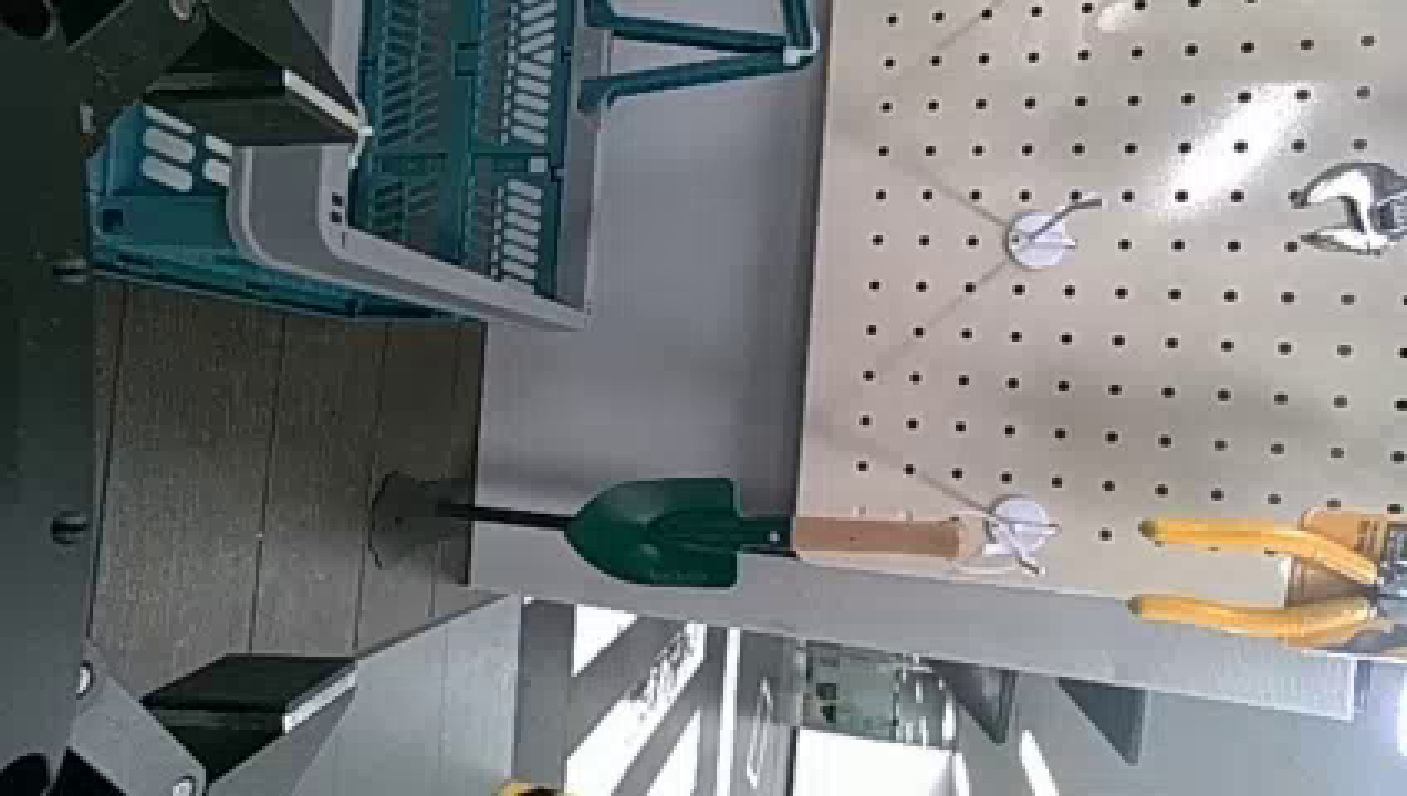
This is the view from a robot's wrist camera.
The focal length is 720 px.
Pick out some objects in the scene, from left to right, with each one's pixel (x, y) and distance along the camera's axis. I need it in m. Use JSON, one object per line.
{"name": "teal plastic basket", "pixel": [469, 104], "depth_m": 0.395}
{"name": "green garden trowel", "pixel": [685, 532], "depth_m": 0.385}
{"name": "beige pegboard", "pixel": [1063, 263], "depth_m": 0.432}
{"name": "yellow handled pliers", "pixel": [1322, 628], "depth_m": 0.328}

